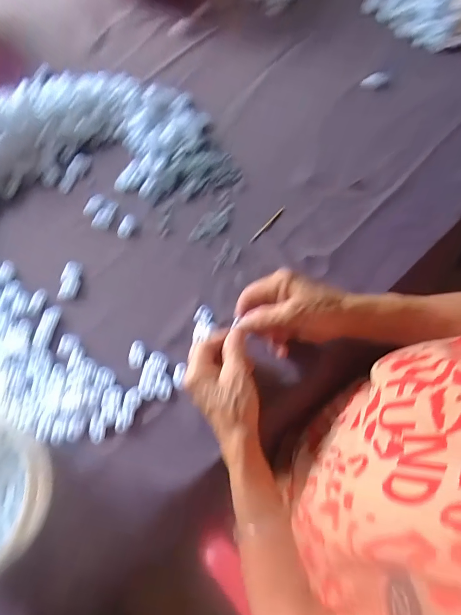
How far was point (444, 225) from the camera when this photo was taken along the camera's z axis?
1.668 ft

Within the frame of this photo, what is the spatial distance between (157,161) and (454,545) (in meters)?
0.507

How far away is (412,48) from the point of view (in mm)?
619

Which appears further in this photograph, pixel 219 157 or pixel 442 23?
pixel 442 23

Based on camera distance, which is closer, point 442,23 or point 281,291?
point 281,291

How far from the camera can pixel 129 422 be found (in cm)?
40.1

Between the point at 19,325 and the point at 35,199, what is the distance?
0.634 feet

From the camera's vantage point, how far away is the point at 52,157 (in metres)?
0.522

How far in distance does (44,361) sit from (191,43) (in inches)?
21.24

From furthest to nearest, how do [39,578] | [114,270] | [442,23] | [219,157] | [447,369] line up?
1. [442,23]
2. [219,157]
3. [114,270]
4. [39,578]
5. [447,369]

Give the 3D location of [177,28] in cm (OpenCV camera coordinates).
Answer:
(-8.4, -41.0, 62.6)

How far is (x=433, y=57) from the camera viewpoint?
0.609 metres

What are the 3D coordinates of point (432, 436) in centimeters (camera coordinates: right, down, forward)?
(12.6, 8.4, 24.2)

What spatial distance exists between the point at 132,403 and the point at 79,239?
0.279 m

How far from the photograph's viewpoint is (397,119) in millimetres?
571

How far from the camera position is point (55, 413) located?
39.7 cm

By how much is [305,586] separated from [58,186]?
21.15 inches

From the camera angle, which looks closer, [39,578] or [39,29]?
[39,578]

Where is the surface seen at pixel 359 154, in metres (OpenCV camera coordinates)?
(0.165, -0.193, 0.542)

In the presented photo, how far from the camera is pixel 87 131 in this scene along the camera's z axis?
21.31 inches

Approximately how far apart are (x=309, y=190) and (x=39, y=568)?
0.538 meters

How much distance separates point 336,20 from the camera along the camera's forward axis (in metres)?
0.639

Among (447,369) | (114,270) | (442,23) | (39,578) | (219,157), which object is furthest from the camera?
(442,23)
